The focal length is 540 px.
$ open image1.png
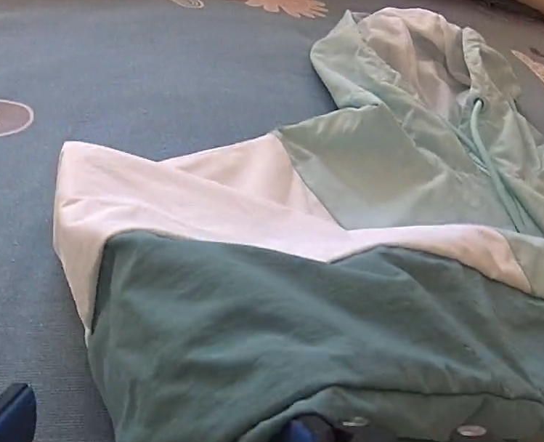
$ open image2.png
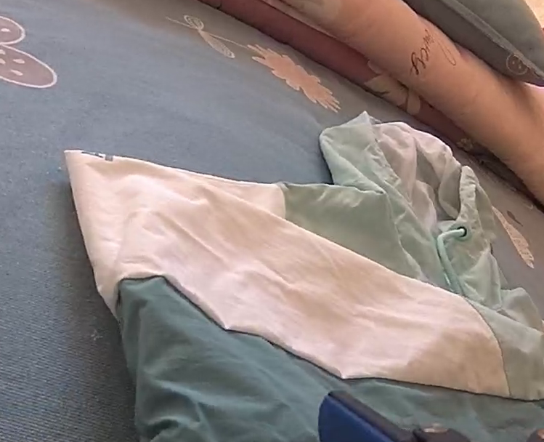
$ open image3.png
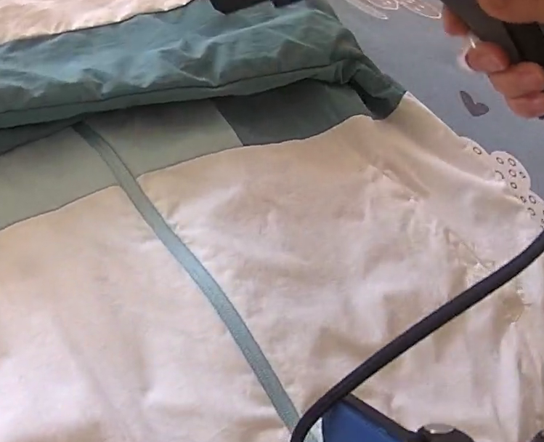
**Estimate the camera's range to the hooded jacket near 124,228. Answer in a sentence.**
That's 24.4cm.

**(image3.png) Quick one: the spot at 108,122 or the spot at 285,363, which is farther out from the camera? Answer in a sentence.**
The spot at 108,122 is the farther one.

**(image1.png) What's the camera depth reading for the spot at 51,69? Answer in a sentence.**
It's 43.8cm away.

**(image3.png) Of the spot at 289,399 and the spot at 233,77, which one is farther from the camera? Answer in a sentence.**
The spot at 233,77 lies farther out.

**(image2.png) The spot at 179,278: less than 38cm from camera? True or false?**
true

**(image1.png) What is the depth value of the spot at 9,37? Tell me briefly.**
47.8cm, roughly.

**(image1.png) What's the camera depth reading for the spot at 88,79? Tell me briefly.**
Maybe 43.1cm.

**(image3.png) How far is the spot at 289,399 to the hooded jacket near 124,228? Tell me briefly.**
Close to 10.7cm.

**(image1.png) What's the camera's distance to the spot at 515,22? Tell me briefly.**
Around 88.9cm.

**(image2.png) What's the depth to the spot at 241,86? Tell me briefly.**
Maybe 56.0cm.

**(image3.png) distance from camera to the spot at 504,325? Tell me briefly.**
Around 30.6cm.

